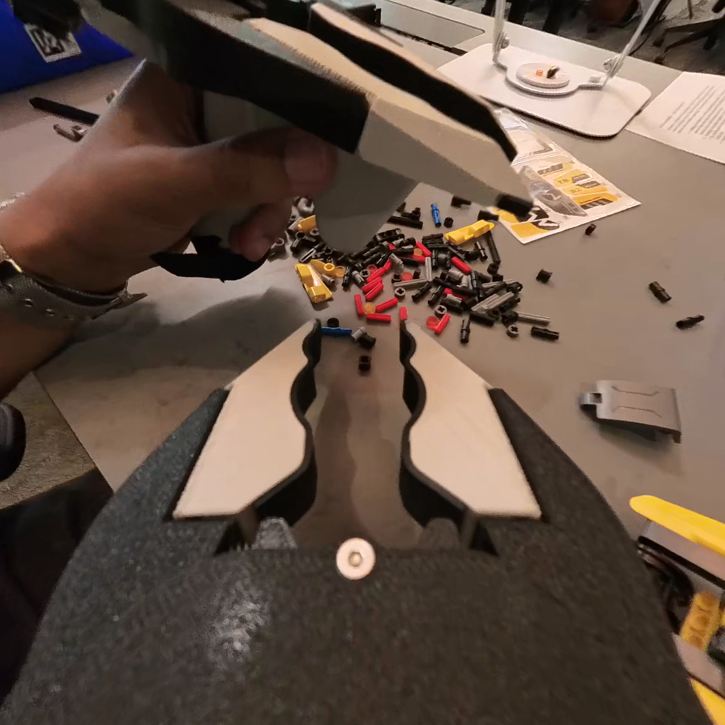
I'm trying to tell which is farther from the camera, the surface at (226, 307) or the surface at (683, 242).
The more distant is the surface at (683, 242).
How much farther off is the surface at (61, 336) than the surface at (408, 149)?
It's 8.4 centimeters farther away.
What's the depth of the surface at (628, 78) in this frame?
Somewhere near 40.5 centimeters.
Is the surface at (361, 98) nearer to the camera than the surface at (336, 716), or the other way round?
The surface at (336, 716) is closer.
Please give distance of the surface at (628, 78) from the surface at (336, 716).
Straight line: 64.8 centimeters.
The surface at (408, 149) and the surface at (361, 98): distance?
Around 1.8 centimeters, point to point.
